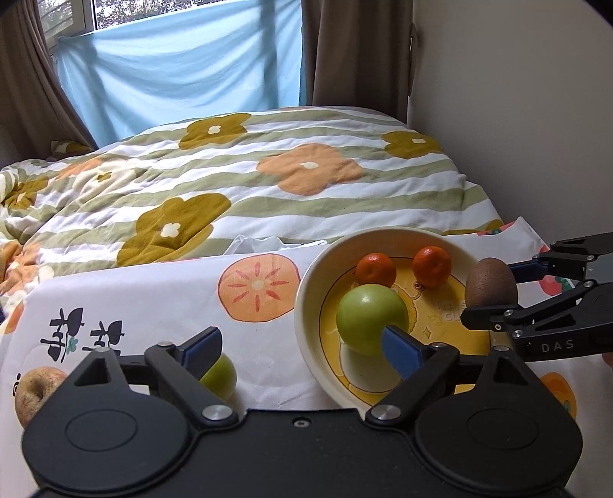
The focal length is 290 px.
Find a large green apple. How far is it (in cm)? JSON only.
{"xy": [371, 307], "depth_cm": 19.6}
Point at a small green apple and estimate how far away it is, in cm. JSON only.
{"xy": [220, 379], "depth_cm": 17.6}
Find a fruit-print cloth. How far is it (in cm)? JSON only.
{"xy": [167, 301], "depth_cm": 26.6}
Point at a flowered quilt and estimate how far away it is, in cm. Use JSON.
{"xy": [169, 192], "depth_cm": 72.9}
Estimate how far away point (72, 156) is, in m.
1.073
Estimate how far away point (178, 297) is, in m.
0.270
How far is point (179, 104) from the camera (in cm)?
121.3
